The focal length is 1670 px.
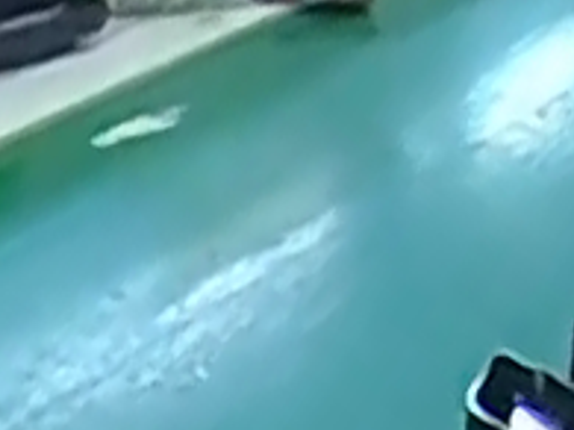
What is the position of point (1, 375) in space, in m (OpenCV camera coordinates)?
(-0.116, 0.066, 0.678)

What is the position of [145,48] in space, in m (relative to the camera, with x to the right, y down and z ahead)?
(-0.081, -0.096, 0.956)

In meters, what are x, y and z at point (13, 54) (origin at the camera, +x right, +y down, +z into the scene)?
(-0.153, -0.090, 0.925)

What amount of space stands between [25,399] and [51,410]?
0.013 m

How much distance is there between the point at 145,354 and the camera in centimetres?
68.5

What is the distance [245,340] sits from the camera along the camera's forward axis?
2.306ft

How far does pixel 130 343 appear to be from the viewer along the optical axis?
696 mm

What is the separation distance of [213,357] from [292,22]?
1.425ft

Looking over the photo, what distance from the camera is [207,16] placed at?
97.7cm

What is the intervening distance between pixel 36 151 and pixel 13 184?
0.098ft

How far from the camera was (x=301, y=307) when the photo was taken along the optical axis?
2.496ft

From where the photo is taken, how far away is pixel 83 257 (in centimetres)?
87.5

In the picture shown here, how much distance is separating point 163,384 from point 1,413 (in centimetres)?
6.7

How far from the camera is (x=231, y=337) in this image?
27.31 inches

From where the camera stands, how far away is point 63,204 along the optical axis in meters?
0.873

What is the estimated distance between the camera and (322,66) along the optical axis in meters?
1.090
